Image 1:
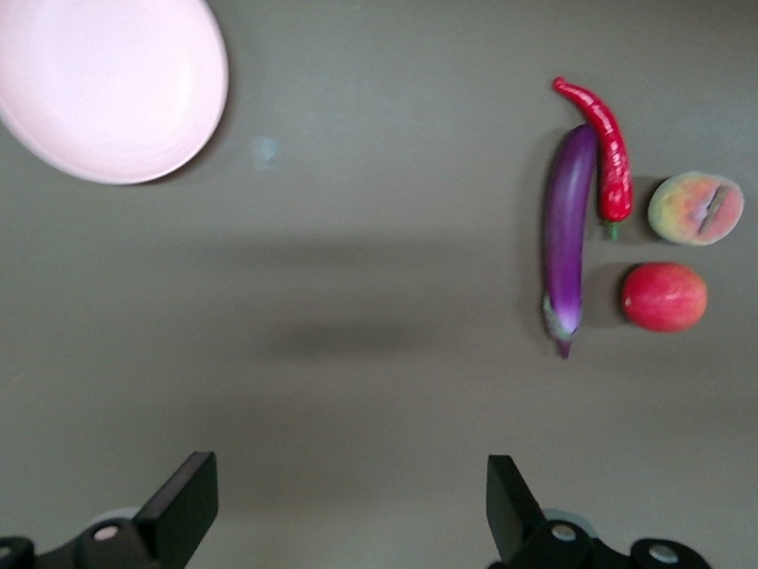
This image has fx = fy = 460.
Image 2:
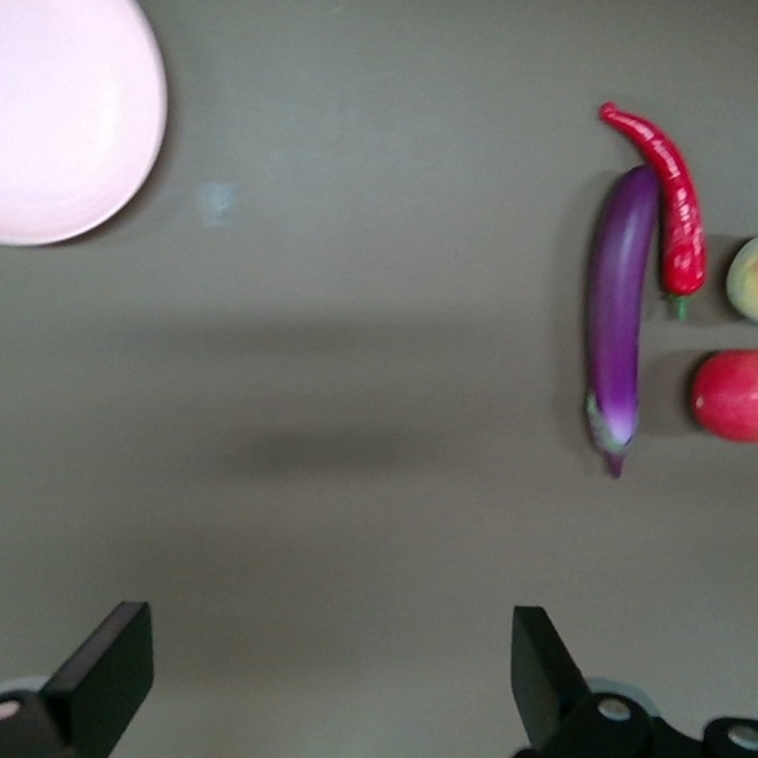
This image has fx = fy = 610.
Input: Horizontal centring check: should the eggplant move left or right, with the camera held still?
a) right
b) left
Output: b) left
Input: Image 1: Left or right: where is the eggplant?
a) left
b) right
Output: b) right
